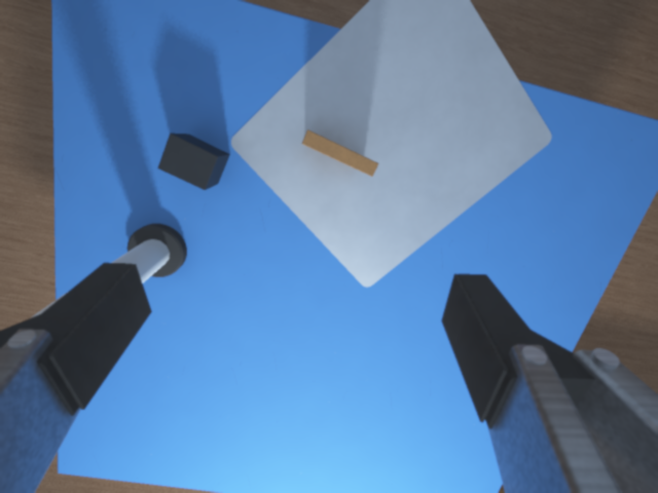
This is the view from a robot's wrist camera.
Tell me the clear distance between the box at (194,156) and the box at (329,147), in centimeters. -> around 11.8 cm
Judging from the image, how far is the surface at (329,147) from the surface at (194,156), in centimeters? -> around 19.1 cm
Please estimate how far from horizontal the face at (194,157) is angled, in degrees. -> around 0 deg
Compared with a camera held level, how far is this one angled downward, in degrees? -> around 72 deg
